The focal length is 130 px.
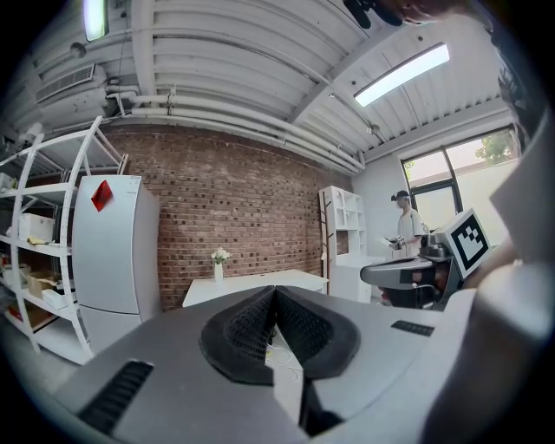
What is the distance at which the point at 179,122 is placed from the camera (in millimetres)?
1196

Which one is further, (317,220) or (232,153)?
(317,220)

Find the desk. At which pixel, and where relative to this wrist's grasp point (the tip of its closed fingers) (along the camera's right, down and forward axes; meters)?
[251, 284], offset (-0.227, 0.512, 0.992)

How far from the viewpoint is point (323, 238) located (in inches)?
80.75

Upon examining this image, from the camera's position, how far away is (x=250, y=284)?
3.617ft

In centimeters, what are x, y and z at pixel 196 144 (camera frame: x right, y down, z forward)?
(-95.8, -94.6, 131.4)

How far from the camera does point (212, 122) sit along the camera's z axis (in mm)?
1244

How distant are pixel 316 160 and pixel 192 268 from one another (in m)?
2.54

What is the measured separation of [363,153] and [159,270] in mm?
3984

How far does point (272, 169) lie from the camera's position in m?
1.77

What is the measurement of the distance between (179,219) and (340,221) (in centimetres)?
209.4

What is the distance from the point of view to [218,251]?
1.11 meters

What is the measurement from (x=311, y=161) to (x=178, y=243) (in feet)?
7.74

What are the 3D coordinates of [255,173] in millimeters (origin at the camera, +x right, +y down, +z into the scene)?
(-261, -643, 1639)

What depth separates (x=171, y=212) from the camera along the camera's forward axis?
1.13 meters

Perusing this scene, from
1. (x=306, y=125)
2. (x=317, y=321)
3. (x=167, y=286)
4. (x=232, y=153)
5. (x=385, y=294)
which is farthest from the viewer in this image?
(x=306, y=125)

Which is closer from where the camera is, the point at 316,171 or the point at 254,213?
the point at 254,213

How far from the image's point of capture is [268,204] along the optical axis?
1.67 m
